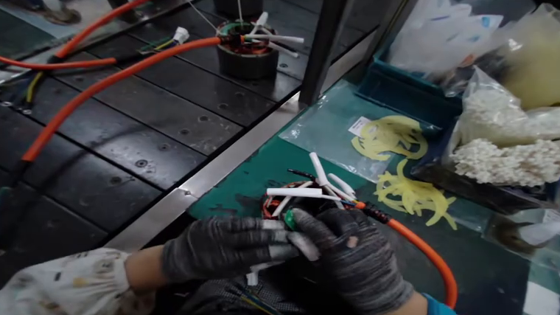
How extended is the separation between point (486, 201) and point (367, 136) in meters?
0.25

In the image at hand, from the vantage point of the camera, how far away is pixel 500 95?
30.4 centimetres

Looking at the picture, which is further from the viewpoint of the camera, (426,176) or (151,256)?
(426,176)

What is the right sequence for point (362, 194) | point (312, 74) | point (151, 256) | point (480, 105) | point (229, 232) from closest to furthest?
point (229, 232) → point (151, 256) → point (480, 105) → point (362, 194) → point (312, 74)

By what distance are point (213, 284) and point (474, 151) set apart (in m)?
0.48

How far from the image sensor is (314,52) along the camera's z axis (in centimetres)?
39.2

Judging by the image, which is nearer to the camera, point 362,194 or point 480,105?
point 480,105

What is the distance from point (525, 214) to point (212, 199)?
53.7cm

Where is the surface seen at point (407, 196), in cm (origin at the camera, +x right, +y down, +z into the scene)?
(21.4, 8.8, 37.8)

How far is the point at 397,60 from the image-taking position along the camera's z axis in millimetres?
447

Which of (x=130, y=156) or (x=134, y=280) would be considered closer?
(x=134, y=280)

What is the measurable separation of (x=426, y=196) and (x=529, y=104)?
22.3 cm

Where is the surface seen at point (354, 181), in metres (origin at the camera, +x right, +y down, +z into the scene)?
(0.127, 0.056, 0.389)

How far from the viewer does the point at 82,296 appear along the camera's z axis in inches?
7.19

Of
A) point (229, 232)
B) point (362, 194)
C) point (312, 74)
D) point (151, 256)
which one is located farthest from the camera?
point (312, 74)

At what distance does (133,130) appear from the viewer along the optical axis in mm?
418

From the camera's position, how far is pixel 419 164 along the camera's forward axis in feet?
1.38

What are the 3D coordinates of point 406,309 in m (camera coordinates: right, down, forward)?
(0.115, 0.181, 0.176)

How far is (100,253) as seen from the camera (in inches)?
9.28

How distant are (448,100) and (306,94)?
25.2cm

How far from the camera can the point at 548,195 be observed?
343mm

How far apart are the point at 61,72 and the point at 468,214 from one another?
80.6 centimetres

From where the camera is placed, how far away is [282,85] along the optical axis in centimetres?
62.3
